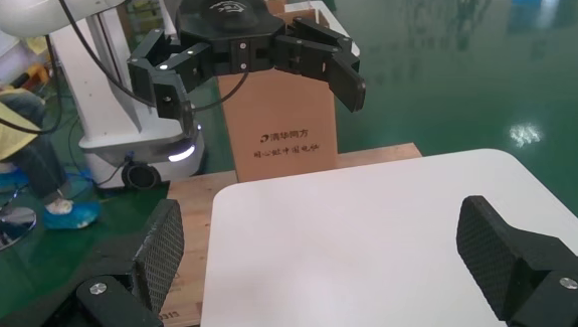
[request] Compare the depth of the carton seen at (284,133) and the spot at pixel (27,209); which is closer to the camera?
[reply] The carton seen at (284,133).
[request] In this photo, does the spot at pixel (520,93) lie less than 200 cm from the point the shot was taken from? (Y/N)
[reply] N.
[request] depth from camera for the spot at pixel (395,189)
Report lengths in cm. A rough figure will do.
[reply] 79 cm.
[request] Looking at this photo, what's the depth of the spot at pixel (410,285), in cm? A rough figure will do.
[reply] 59 cm.
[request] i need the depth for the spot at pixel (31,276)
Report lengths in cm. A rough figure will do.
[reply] 188 cm.
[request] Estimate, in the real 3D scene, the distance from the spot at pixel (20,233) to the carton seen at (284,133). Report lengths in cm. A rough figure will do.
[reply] 145 cm.
